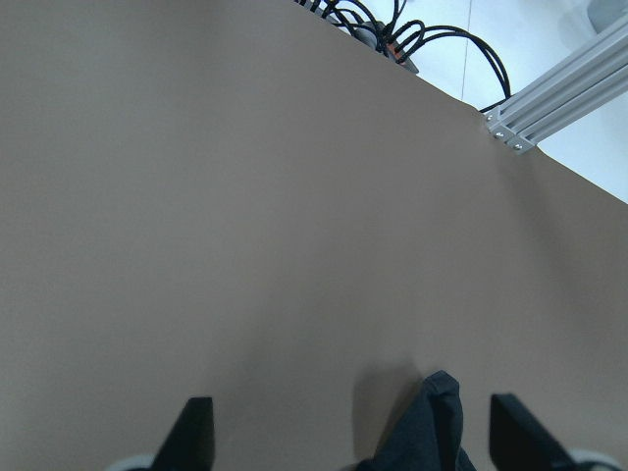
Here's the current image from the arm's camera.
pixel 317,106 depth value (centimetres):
46.6
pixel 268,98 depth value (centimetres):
44.1
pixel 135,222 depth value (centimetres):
34.6
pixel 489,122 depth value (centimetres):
57.5
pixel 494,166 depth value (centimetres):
56.4
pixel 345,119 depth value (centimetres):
47.8
